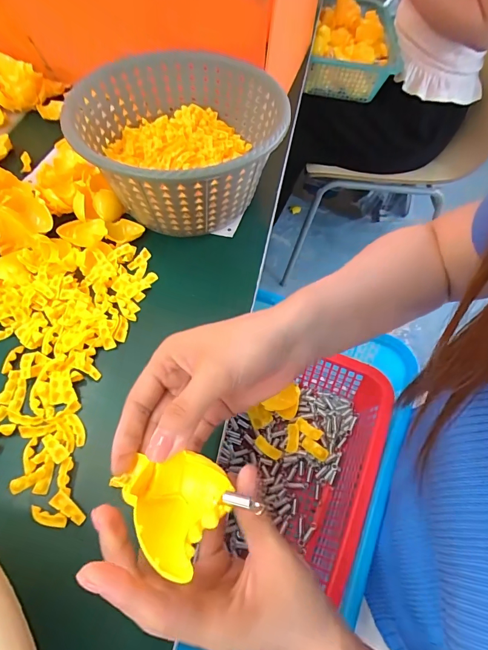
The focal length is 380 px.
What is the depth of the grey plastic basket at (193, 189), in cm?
42.9
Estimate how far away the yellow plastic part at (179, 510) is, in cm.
20.3
